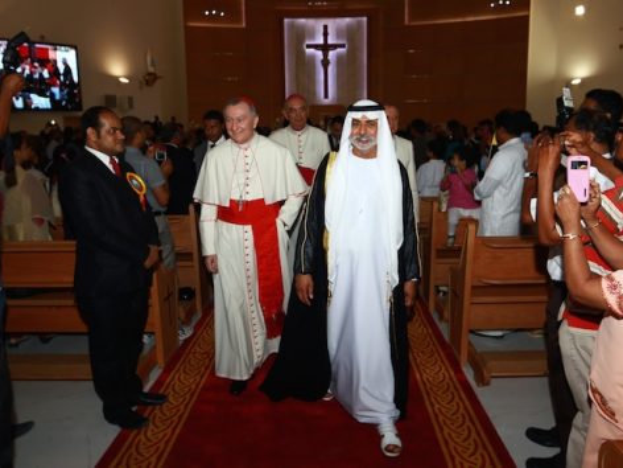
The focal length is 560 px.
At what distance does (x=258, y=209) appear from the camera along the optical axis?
3.74m

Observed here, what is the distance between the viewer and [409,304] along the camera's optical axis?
3.23 meters

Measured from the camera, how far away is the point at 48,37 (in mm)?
10822

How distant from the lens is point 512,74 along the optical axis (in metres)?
15.0

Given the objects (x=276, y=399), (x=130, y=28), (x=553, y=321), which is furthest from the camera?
(x=130, y=28)

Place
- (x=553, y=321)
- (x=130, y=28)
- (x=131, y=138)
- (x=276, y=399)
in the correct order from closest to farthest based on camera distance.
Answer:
(x=553, y=321) → (x=276, y=399) → (x=131, y=138) → (x=130, y=28)

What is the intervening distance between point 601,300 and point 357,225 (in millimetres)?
1495

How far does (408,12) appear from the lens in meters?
15.6

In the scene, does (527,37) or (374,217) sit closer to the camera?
(374,217)

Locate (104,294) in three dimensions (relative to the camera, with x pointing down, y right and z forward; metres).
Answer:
(0.33, -1.15, 3.09)

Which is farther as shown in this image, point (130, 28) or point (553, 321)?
point (130, 28)

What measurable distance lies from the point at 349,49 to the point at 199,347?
519 inches

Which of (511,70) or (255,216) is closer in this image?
(255,216)

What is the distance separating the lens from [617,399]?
1.84 metres

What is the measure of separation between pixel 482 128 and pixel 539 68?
608 cm

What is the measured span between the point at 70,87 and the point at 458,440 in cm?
1080

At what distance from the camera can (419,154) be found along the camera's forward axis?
9391 mm

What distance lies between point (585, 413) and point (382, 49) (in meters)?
14.8

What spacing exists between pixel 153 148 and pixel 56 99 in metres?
6.67

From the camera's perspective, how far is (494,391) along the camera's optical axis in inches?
150

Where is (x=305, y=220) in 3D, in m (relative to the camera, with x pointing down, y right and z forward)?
(-0.08, -0.04, 3.28)

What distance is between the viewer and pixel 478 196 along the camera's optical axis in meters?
4.80

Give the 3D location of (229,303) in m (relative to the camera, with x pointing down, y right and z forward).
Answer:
(0.47, -0.56, 3.78)
